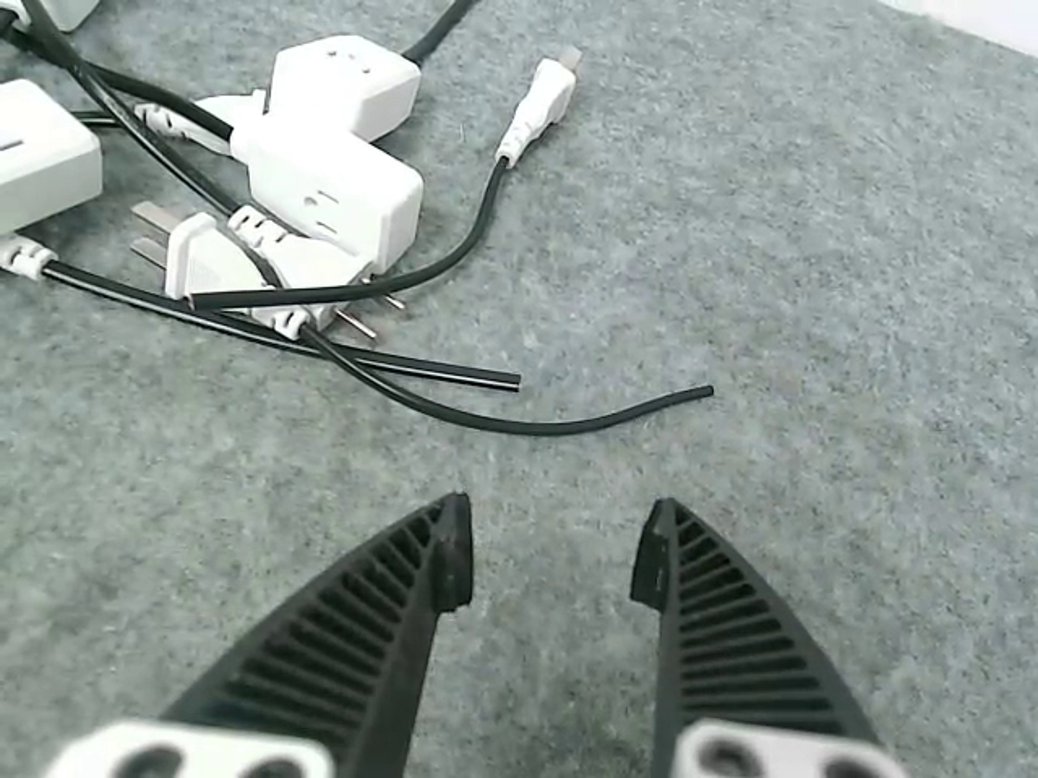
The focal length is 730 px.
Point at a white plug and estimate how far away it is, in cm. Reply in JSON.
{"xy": [326, 182], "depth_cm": 20.0}
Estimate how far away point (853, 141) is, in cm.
29.5
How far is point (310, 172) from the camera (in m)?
0.201
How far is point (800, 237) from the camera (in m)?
0.259
